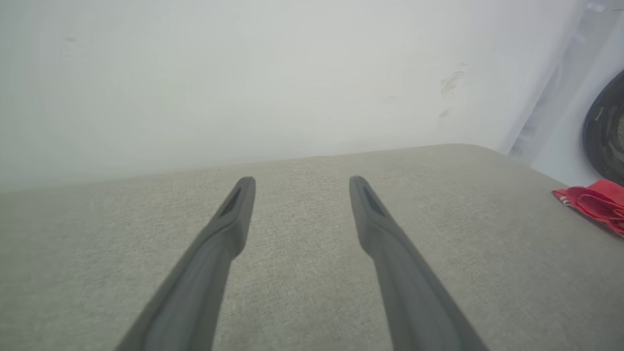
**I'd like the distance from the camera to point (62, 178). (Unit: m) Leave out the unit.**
0.427

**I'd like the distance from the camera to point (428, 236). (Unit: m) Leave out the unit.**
0.264

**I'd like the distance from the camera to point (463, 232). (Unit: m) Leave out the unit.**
0.276

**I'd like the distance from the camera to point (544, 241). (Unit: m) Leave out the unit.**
0.279

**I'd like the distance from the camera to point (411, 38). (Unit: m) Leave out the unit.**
0.564

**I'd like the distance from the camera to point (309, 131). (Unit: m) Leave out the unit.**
0.583

